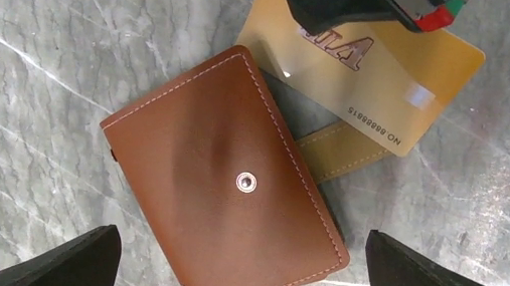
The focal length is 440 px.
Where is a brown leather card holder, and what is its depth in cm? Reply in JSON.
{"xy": [205, 152], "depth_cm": 18.5}
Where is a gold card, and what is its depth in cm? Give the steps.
Pixel: (380, 72)
Edges: (255, 0), (445, 106)
Size in the image = √((445 - 255)² + (106 - 0)²) = 218 px
Actual size ≈ 8.6 cm
Distance from the camera = focal length · actual size / size in the image = 440 · 8.6 / 218 = 17.4 cm
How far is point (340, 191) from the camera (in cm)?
19.1
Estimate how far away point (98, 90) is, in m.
0.207
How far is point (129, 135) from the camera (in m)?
0.192
